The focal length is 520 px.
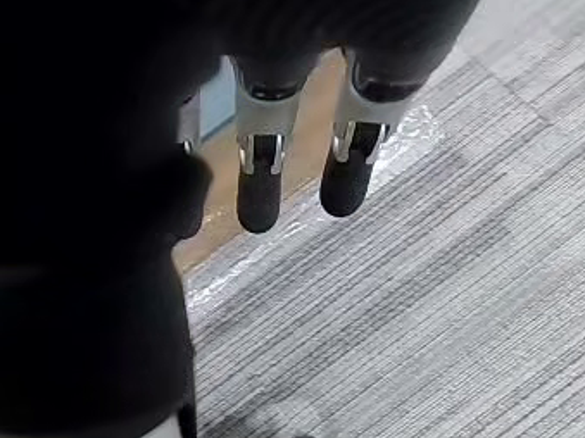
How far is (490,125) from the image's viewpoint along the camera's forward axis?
0.67 m

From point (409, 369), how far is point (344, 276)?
0.12 m

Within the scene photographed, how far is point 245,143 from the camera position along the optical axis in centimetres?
15.8

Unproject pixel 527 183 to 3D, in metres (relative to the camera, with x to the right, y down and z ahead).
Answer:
(0.258, -0.034, 0.636)

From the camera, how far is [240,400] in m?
0.54

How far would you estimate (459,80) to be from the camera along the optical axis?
0.70 metres

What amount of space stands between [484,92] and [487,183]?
0.395 feet

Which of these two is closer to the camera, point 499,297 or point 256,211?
point 256,211

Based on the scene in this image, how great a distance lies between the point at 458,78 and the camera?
70.1cm

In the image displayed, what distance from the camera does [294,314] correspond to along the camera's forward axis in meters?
0.58

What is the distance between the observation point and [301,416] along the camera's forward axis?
20.90 inches

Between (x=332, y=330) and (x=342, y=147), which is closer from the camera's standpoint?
(x=342, y=147)

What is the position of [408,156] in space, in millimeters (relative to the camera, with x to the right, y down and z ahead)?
(133, -70, 660)

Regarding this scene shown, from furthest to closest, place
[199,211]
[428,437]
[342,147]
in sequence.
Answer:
[428,437]
[342,147]
[199,211]

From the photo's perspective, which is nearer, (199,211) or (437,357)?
(199,211)

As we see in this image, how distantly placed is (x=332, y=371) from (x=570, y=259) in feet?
0.92

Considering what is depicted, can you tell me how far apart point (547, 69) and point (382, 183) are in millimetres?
239

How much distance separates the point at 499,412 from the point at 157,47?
57.8 cm

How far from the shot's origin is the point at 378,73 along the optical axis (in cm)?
12.2

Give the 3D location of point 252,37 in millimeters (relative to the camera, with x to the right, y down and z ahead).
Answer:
(-5, -23, 71)

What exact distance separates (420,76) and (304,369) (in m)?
0.47

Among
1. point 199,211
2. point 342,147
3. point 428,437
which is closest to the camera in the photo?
point 199,211

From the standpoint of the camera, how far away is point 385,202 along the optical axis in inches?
24.98
